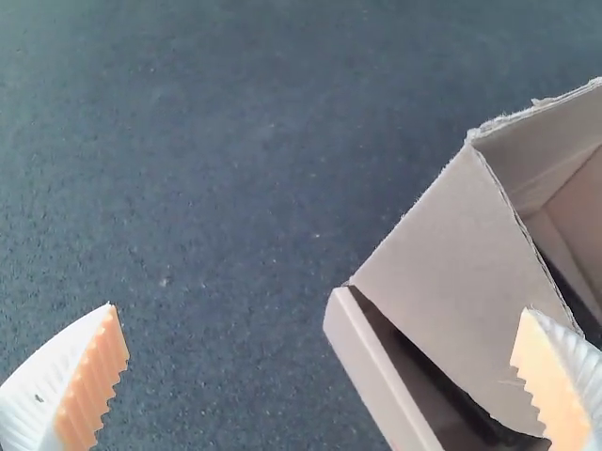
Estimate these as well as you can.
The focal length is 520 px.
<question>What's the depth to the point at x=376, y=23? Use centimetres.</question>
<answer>The camera is 37.5 cm from the point at x=376, y=23.</answer>
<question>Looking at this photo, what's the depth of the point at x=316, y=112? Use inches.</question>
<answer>Depth: 13.3 in.</answer>
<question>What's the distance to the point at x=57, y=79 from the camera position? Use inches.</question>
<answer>The depth is 13.3 in.</answer>
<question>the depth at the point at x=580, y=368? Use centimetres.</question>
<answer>9.7 cm, roughly.</answer>
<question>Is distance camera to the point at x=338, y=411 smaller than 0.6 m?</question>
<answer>Yes</answer>
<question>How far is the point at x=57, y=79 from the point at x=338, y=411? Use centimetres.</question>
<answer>The distance is about 31.5 cm.</answer>
